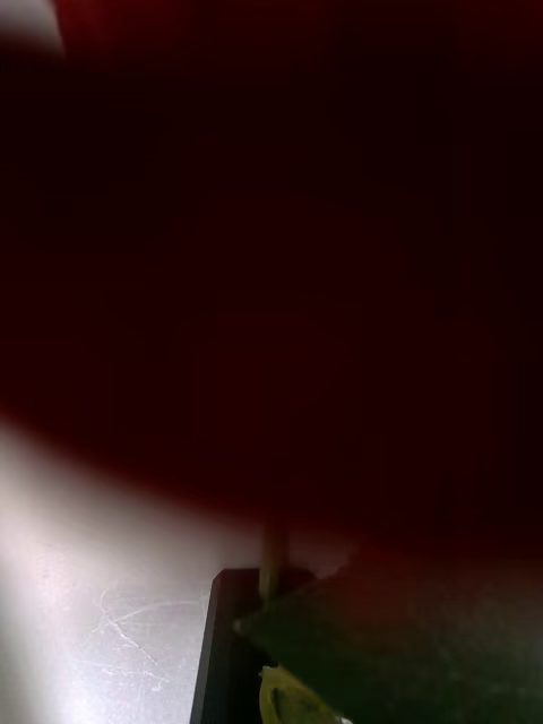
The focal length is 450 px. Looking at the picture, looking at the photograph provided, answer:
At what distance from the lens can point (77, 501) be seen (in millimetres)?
89

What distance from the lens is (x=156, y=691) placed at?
0.109m

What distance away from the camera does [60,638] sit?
0.320 feet

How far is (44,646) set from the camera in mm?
99

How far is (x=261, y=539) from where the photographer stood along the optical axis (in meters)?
0.091

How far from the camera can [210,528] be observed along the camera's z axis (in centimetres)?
9.0

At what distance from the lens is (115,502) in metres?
0.090

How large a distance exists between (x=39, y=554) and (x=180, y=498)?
0.031m

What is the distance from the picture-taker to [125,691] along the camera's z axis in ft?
0.360

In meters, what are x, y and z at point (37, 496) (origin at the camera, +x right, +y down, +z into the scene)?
(-0.046, 0.027, 0.088)

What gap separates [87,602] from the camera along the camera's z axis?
0.092m

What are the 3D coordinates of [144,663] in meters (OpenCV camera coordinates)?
(-0.030, 0.072, 0.104)

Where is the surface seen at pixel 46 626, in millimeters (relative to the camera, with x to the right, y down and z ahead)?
(-48, 57, 95)
